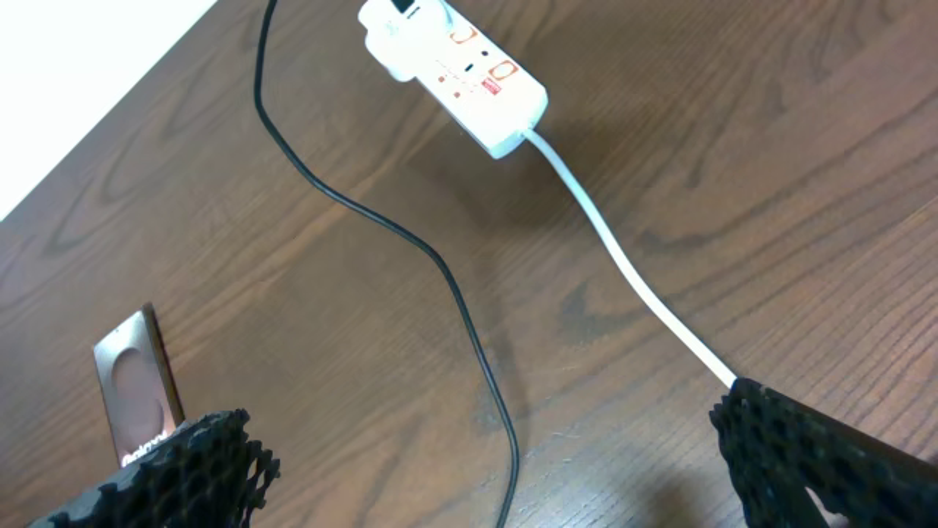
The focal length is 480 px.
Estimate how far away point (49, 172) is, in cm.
58.6
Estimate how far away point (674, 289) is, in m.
0.32
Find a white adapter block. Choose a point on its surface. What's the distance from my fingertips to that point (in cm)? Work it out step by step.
Where the fingertips would meet: at (463, 437), depth ≈ 9.5 cm
White adapter block: at (425, 41), depth ≈ 38.2 cm
Ahead = object depth − fingertip depth = 38.2 − 9.5 = 28.7 cm
Right of the fingertips ≈ -3.1 cm
Down from the fingertips ≈ -21.2 cm
Distance = √(ahead² + right² + down²) = √(28.7² + (-3.1)² + (-21.2)²) = 35.8 cm
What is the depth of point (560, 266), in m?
0.35
